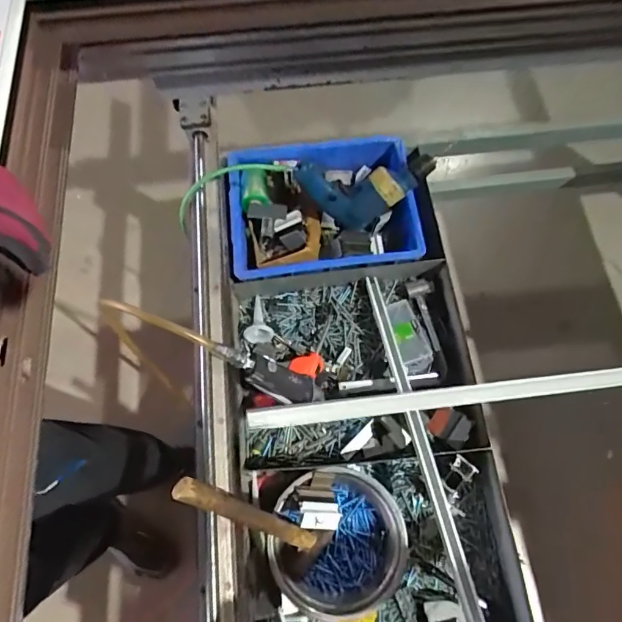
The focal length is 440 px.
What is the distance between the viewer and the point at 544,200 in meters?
1.210

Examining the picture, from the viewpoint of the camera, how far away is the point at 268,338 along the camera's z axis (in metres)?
0.820

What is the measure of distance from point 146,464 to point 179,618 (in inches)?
16.31

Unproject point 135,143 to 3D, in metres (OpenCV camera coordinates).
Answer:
(-0.603, -0.576, 1.522)

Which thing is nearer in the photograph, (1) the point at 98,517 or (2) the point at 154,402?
(1) the point at 98,517

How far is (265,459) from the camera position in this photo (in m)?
0.740

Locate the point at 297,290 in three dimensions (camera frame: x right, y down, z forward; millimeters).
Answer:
(-26, -40, 866)

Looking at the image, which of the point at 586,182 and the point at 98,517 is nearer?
the point at 98,517

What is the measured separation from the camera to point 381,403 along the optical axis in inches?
27.60

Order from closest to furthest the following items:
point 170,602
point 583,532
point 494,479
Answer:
point 494,479 < point 170,602 < point 583,532

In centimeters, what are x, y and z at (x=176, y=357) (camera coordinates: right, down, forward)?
(-41.2, 14.3, 136.1)

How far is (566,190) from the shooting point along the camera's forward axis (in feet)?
3.945

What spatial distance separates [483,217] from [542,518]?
85.7 centimetres

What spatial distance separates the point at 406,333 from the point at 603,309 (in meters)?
1.142

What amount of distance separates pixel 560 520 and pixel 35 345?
4.506 feet

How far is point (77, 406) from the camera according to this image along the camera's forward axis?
1.254 meters

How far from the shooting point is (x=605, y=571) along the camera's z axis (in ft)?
3.886

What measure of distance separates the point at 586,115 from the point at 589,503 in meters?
1.025

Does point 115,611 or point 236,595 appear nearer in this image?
point 236,595

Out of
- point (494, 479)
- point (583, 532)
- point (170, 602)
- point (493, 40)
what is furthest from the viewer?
point (583, 532)

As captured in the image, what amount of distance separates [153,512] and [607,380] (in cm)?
105.5

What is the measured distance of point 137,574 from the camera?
43.57 inches

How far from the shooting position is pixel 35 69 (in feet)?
1.716
